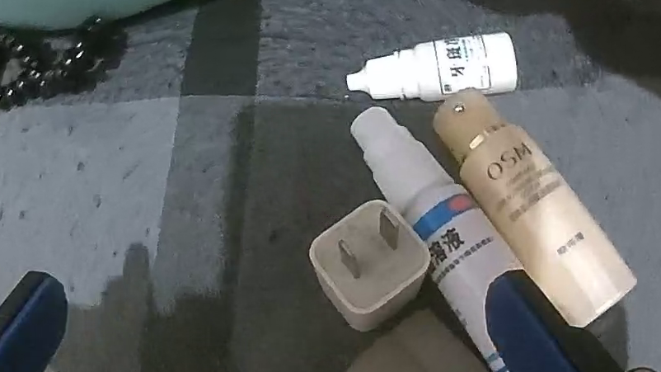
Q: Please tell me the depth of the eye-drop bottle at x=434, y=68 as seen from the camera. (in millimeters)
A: About 164 mm.
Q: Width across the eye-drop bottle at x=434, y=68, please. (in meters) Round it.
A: About 0.02 m.
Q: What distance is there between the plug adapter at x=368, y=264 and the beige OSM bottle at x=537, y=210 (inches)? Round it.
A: About 2 in.
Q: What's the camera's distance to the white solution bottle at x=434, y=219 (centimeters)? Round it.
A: About 14 cm.
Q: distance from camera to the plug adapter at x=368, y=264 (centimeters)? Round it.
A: About 13 cm.
